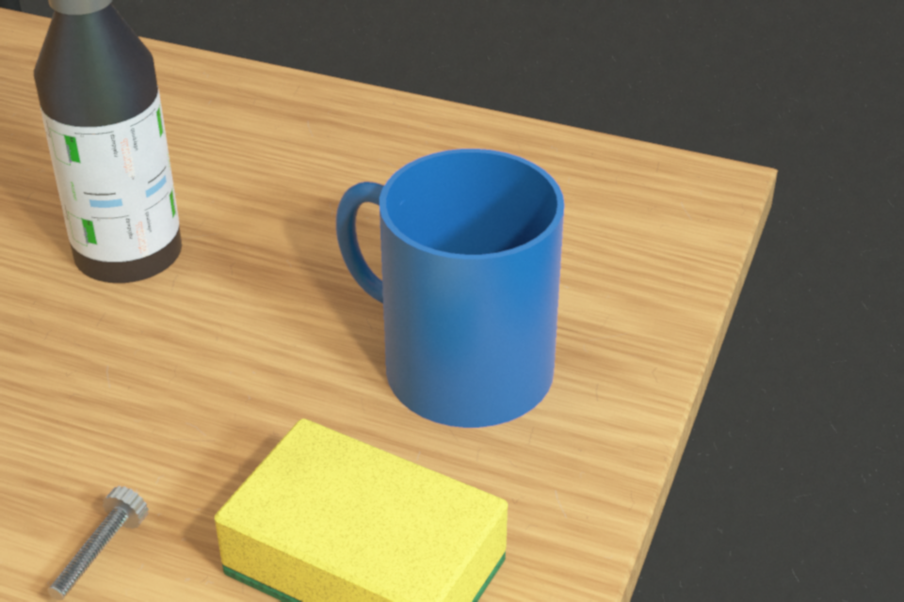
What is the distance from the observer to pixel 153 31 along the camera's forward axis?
235.1cm

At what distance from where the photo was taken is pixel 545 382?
2.283 feet

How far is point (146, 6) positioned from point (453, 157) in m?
1.854

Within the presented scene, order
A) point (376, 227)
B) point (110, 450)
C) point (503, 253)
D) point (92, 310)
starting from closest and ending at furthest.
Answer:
point (503, 253), point (110, 450), point (92, 310), point (376, 227)

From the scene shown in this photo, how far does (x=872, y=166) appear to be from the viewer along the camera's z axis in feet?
6.776

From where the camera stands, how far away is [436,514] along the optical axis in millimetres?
596

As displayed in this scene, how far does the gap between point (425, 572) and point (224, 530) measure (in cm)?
8.7

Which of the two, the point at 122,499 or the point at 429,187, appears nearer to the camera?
the point at 122,499

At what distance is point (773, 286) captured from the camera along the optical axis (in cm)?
186.4

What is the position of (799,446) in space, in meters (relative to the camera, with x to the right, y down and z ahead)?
(0.394, 0.165, 1.650)

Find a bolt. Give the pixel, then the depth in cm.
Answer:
(120, 514), 62.9 cm

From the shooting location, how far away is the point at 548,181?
0.663 meters

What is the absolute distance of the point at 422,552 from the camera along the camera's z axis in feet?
1.906

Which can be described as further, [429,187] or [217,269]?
[217,269]

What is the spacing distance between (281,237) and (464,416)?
176 mm

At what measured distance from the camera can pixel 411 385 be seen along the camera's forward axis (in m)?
0.683

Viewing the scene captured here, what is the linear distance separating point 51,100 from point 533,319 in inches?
10.06

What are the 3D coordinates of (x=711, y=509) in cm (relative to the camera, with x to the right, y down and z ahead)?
(28.1, 22.6, 157.8)
